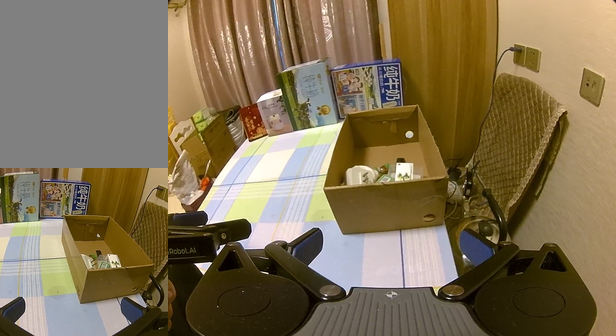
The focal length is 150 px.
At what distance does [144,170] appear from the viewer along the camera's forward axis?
0.901 m

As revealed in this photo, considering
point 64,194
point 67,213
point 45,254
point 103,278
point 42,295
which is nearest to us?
point 103,278

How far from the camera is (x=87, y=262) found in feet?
1.461

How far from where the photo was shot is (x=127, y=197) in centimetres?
101.1

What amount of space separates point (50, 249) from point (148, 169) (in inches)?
37.42

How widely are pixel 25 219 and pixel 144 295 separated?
28.67 inches

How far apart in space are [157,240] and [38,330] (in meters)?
0.844

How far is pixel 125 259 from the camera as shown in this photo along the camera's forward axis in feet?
1.789

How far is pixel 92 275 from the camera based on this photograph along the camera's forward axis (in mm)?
340

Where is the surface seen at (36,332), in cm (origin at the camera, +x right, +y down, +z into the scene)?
(-11.4, 19.5, 30.4)

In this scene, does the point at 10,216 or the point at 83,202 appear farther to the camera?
the point at 83,202

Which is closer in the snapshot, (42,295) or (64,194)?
(42,295)

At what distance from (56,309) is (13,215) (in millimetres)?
582

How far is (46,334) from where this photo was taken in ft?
0.996

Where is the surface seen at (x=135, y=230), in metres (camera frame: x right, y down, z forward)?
(0.387, -0.162, 1.045)

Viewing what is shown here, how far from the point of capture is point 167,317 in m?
0.078

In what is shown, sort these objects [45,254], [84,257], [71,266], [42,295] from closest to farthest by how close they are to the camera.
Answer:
[42,295]
[84,257]
[71,266]
[45,254]

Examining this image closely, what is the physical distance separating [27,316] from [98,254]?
0.374 metres

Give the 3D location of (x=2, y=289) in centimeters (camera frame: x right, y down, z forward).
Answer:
(-25.0, 11.3, 38.7)

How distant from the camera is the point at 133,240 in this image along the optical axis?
1.613 feet

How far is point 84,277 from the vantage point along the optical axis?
13.82 inches

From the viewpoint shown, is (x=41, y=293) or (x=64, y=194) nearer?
(x=41, y=293)

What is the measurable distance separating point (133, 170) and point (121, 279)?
86.6 cm
